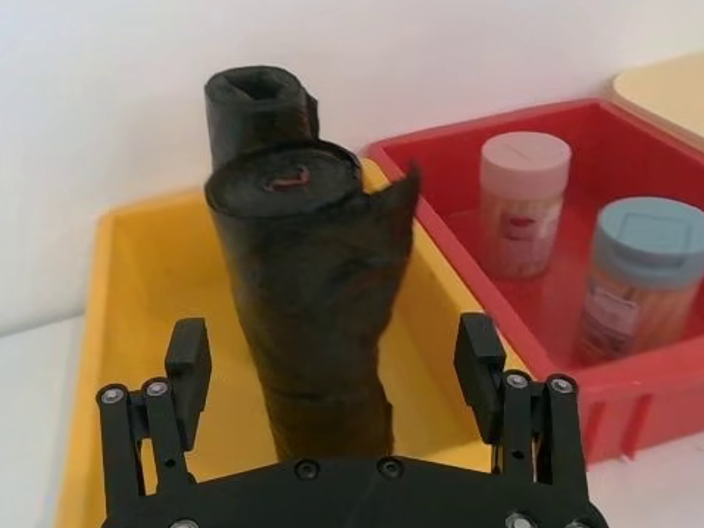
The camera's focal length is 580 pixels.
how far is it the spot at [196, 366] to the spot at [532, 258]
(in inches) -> 10.8
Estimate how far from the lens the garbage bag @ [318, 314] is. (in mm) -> 180
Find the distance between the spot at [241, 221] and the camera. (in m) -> 0.160
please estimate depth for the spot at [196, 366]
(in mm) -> 156
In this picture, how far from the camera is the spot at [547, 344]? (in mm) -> 344
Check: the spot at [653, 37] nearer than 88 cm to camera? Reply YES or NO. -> YES
